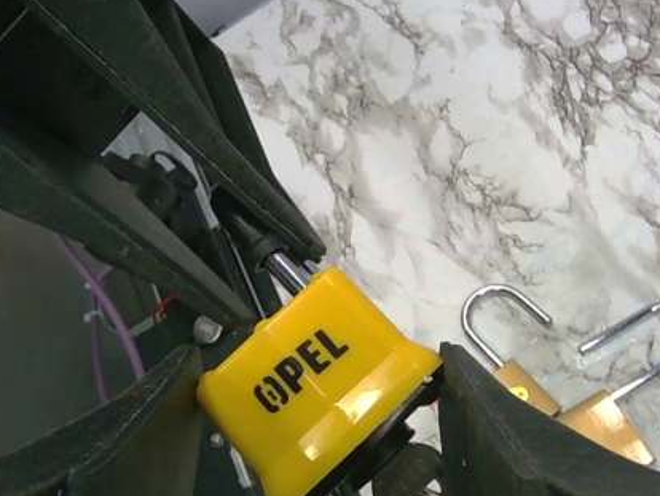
- real distance the surface at (153,47) to the surface at (219,157) (inches): 1.1
- the surface at (93,307) distance from the surface at (55,407) (inches): 4.1
- the surface at (568,190) ↔ the surface at (104,192) distance (inches): 16.8
- depth to the surface at (432,126) (inches): 22.7
